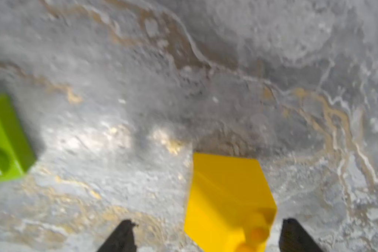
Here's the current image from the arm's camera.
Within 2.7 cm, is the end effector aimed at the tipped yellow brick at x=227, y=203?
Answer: yes
